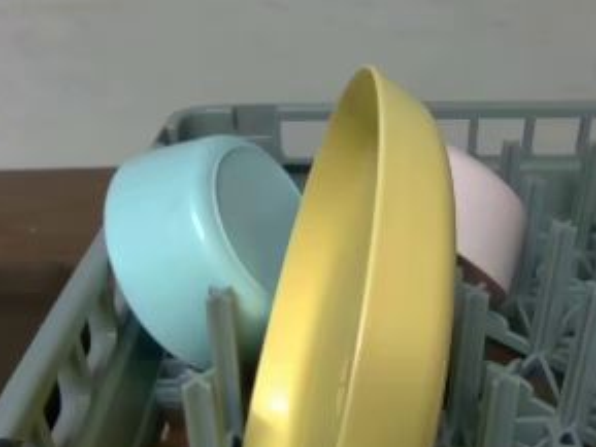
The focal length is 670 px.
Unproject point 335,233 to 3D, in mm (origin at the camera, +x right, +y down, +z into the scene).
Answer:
(16, 4, 274)

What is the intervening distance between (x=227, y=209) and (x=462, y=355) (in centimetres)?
12.1

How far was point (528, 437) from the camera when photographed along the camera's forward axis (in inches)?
12.12

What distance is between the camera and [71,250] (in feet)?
1.612

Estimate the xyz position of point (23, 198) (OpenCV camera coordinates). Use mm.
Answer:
(-225, -20, 571)

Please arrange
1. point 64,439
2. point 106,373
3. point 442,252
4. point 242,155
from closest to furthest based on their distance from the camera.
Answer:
point 442,252 → point 64,439 → point 106,373 → point 242,155

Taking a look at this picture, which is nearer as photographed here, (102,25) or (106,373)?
(106,373)

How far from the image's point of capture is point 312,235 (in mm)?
280

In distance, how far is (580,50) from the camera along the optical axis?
1.872 feet

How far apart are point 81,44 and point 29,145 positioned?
10.6 centimetres

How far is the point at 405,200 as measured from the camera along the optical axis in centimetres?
13.1

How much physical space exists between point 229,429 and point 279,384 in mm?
46

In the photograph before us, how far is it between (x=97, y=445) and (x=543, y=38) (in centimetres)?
48.5

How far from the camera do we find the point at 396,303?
0.119 meters

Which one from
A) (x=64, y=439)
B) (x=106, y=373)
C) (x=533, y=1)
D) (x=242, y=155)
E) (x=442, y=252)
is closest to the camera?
(x=442, y=252)

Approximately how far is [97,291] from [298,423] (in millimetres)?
99

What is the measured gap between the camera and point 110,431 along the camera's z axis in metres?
0.278

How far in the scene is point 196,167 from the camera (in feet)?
0.993

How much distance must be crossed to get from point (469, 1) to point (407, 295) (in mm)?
490

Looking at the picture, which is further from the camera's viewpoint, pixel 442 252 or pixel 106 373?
pixel 106 373

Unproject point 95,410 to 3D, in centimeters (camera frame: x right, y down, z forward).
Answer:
(-8.0, 7.5, 27.0)

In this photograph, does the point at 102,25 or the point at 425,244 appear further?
the point at 102,25

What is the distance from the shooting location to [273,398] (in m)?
0.278
